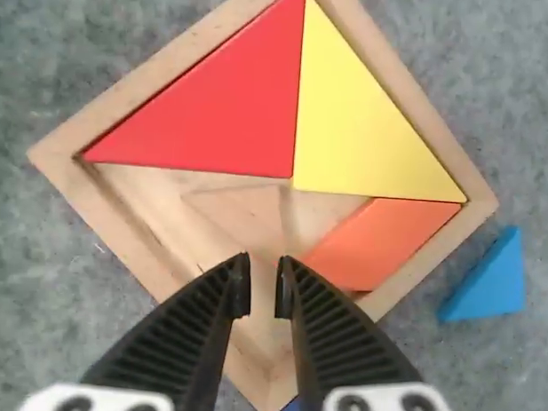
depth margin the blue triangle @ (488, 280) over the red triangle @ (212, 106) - 2.6 centimetres
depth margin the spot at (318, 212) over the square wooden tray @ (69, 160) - 2.2 centimetres
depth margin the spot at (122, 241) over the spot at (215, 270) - 2.0 centimetres
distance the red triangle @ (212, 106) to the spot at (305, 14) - 4.6 centimetres
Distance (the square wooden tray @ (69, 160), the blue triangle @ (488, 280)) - 16.0 centimetres
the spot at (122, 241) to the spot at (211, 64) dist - 6.6 centimetres
